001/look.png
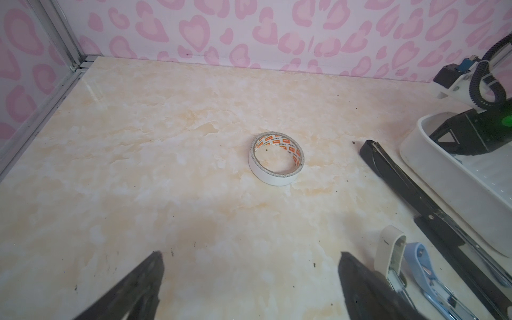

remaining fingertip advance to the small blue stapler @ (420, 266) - 7.1 centimetres.
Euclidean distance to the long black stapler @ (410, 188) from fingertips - 32.2 centimetres.
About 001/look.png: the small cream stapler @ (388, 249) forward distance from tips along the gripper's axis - 7.3 centimetres.
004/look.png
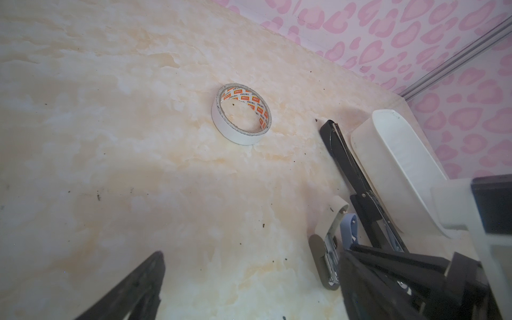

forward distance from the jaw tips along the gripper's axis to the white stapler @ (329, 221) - 10.2 centimetres.
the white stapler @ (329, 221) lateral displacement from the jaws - 10.1 centimetres to the right.
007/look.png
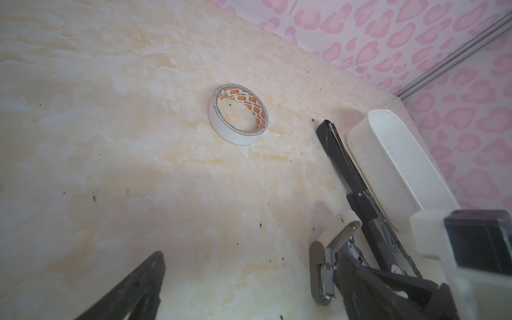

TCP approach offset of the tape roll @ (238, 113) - 23.4 centimetres.
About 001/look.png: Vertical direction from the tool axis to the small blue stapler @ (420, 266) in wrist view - Down.
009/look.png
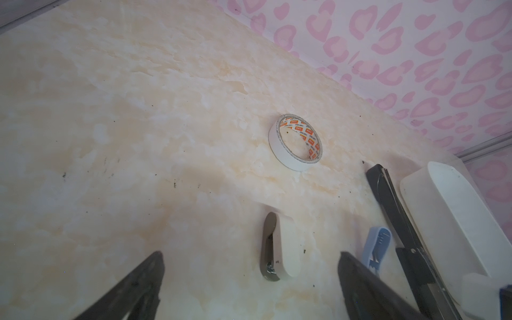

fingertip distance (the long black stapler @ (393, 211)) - 33.5 centimetres.
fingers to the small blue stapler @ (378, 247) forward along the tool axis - 11.4 centimetres.
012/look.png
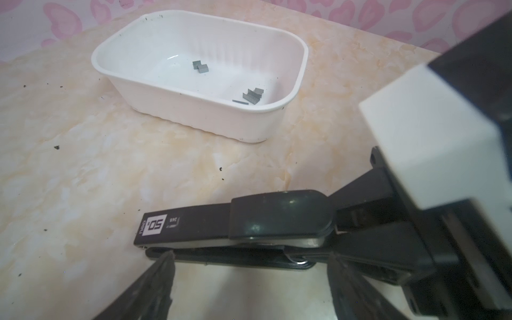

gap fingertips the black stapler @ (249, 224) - 1.9 centimetres.
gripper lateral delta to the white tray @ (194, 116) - 6.1 centimetres to the left.
